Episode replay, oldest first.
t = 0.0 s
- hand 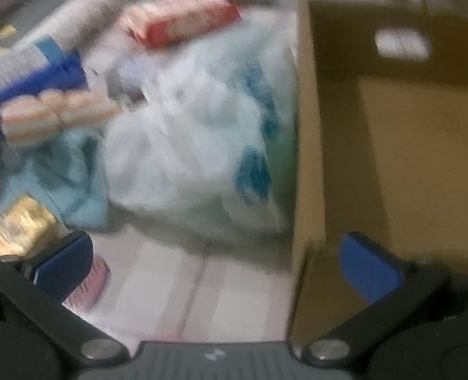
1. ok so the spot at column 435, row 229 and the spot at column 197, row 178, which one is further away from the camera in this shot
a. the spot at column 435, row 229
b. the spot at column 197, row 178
a
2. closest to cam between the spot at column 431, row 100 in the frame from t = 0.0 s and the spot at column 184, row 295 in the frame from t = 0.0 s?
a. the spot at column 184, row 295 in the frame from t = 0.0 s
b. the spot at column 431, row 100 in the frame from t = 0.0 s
a
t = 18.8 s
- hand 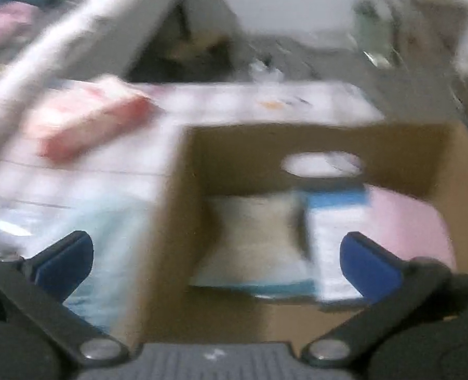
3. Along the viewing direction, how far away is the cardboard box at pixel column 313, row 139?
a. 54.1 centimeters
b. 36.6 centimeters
b
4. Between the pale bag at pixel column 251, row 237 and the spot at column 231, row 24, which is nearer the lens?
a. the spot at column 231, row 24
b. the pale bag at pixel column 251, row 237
b
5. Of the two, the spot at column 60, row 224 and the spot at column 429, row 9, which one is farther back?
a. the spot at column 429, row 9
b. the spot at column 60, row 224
a
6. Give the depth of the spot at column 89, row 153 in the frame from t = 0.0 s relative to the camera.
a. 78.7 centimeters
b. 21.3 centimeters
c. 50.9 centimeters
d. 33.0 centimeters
d
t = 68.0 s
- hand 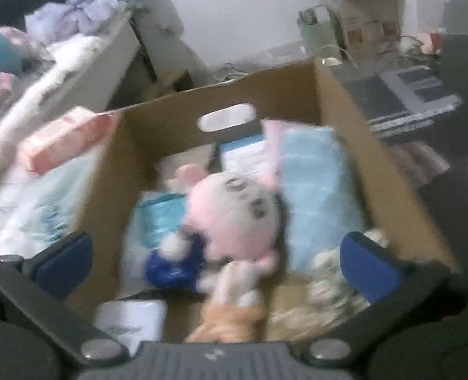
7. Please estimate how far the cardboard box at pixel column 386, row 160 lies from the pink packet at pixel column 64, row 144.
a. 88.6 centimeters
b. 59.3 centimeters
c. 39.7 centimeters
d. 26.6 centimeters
b
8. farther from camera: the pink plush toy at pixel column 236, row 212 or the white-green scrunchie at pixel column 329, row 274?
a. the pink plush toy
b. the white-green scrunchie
a
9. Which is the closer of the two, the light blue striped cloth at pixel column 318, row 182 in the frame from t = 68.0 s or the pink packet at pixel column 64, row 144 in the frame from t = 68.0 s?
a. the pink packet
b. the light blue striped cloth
b
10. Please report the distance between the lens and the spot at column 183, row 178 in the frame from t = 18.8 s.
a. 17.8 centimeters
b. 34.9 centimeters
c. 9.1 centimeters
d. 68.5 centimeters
b
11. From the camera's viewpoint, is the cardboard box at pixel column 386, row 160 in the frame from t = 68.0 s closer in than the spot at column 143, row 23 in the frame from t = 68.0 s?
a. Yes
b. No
a
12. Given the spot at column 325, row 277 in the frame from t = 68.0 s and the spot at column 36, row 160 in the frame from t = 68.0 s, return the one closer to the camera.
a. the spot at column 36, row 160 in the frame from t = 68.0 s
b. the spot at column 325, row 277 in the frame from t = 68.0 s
b
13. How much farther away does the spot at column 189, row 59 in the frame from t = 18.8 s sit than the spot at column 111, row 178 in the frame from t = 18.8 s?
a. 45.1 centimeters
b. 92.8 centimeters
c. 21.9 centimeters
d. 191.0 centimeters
b
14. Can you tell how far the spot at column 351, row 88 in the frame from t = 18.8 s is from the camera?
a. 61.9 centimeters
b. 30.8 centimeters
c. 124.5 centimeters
a
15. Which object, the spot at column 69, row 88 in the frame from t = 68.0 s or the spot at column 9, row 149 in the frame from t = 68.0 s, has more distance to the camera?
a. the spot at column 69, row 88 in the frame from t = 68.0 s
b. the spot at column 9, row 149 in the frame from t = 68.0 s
a
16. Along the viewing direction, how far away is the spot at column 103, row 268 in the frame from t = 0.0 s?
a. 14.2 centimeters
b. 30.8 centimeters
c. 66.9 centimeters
b
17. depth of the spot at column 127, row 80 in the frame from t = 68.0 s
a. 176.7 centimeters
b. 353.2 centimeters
a
